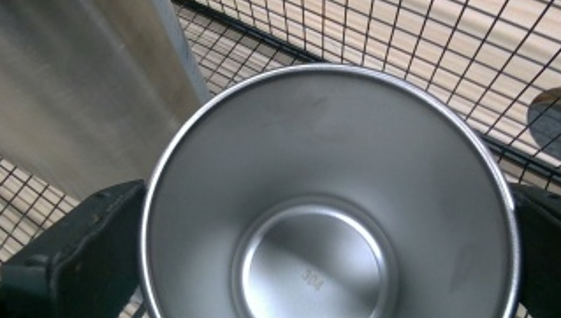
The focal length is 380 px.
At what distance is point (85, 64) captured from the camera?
0.348 ft

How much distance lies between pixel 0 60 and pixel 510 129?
0.757 ft

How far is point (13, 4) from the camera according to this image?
0.085 m

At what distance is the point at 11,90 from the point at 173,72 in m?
0.051

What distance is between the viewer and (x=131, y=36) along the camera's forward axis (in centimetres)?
11.3

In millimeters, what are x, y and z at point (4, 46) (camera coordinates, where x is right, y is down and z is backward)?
(-64, -26, -90)

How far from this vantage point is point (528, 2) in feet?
0.802

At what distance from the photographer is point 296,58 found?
240 mm

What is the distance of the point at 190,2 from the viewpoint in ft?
0.865

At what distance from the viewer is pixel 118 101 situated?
12.2 cm

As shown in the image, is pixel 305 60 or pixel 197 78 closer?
pixel 197 78

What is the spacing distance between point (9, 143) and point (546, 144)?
249 mm

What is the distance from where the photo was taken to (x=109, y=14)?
104 millimetres

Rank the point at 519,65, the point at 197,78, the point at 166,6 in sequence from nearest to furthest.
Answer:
the point at 166,6 → the point at 197,78 → the point at 519,65

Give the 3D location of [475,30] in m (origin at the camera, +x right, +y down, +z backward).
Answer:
(0.122, -0.080, -0.239)

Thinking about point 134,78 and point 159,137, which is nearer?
point 134,78

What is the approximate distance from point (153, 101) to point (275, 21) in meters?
0.146

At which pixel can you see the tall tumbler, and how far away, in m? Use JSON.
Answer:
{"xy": [46, 58], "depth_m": 0.098}
